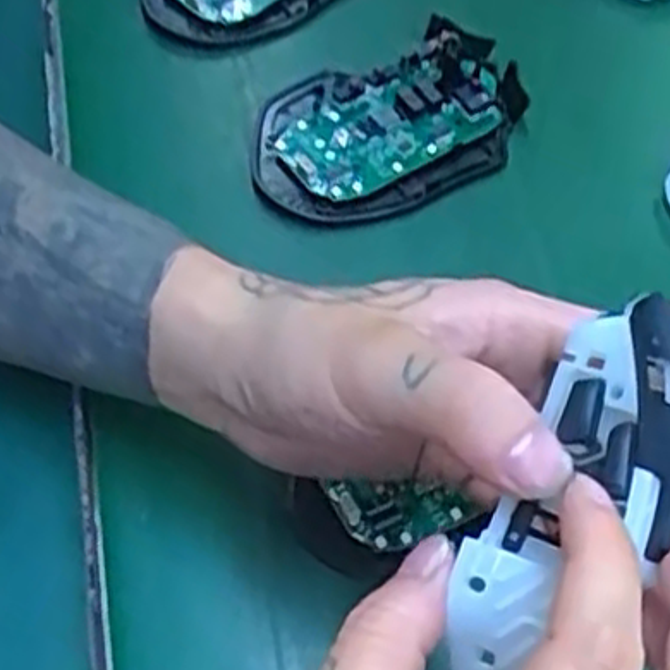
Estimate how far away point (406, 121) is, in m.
0.427
